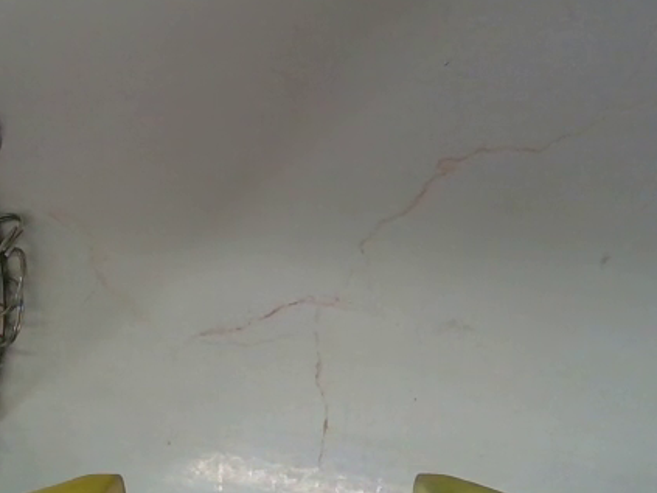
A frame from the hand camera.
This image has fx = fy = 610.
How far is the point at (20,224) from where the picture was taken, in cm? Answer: Around 18.8 cm.
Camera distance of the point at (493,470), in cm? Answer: Looks like 15.6 cm.
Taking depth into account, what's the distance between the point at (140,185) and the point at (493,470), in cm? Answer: It comes to 12.4 cm.
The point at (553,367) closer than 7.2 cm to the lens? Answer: No.
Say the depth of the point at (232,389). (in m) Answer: I'd say 0.173 m.
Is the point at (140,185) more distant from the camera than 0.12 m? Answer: Yes.
